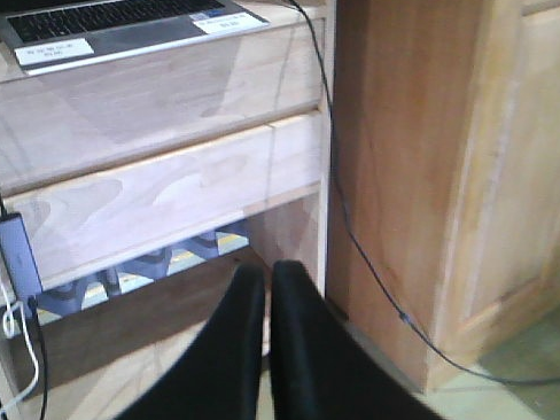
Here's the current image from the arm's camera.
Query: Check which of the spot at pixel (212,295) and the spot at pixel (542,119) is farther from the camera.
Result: the spot at pixel (212,295)
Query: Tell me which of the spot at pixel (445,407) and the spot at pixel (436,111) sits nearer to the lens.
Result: the spot at pixel (436,111)
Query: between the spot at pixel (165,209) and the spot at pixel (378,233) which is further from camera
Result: the spot at pixel (378,233)
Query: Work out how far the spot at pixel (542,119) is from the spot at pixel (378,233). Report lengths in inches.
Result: approximately 14.5 inches
